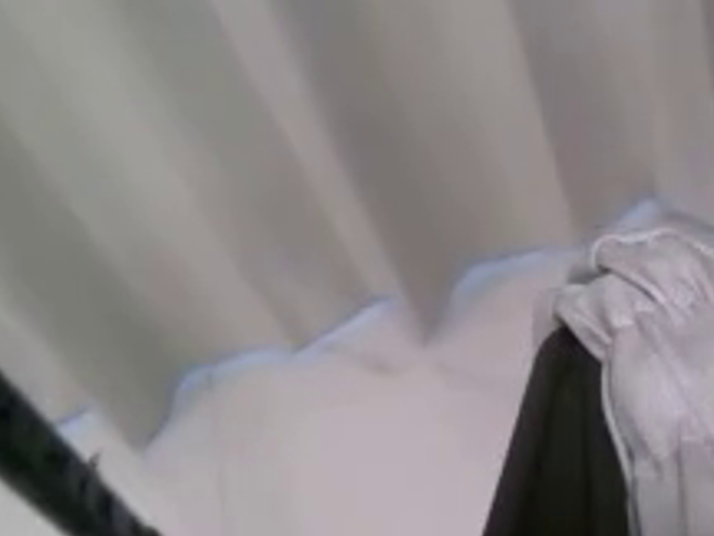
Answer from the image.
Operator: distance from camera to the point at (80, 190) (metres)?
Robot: 1.35
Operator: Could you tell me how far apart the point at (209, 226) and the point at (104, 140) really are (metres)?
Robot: 0.16
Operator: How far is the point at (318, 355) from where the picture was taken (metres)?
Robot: 1.51
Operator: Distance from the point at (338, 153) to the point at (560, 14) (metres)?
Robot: 0.30
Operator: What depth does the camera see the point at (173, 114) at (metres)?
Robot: 1.27
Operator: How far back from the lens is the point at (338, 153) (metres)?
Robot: 1.26
